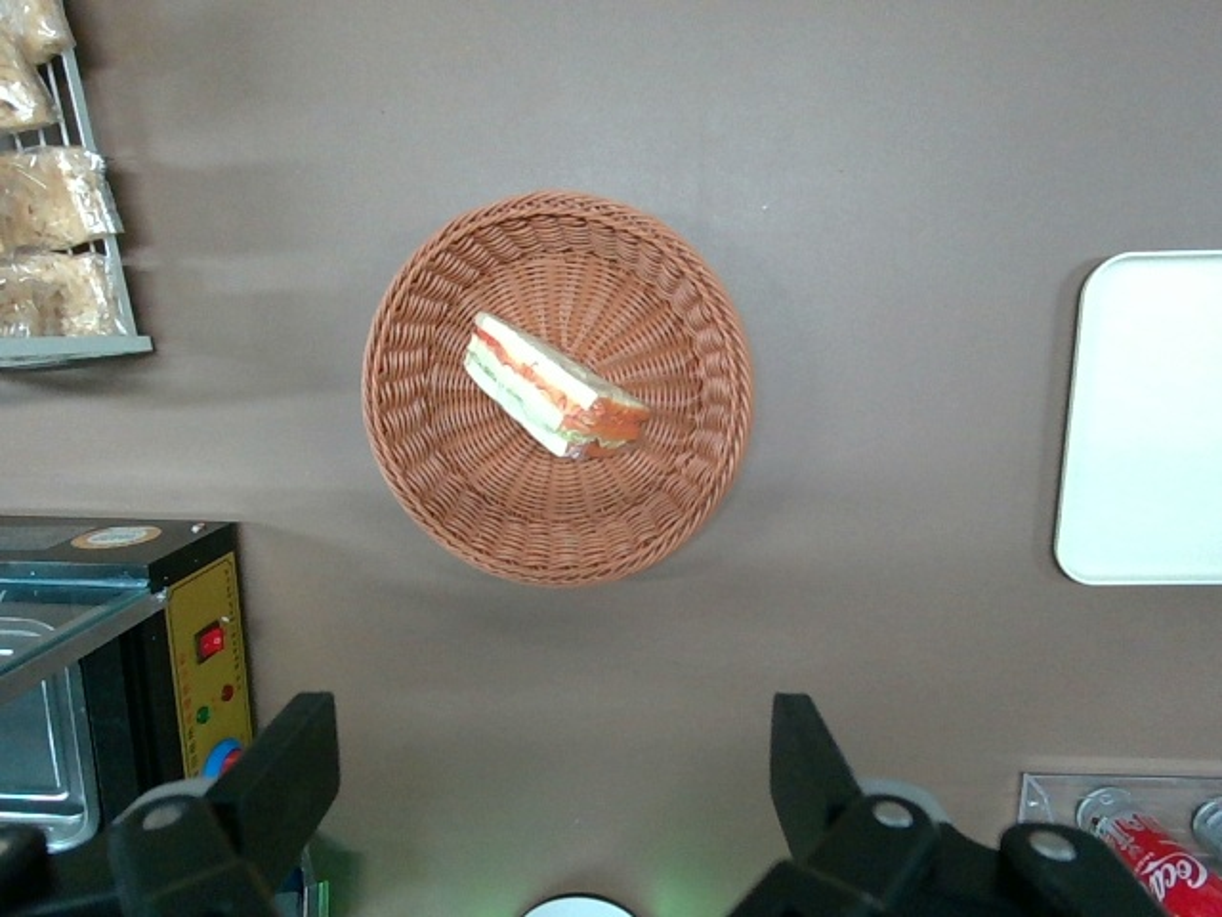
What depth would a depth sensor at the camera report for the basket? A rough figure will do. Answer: 595 mm
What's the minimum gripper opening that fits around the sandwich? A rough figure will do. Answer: 58 mm
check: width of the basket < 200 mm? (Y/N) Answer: N
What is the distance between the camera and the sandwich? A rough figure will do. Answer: 498 mm
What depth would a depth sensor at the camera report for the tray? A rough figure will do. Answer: 586 mm
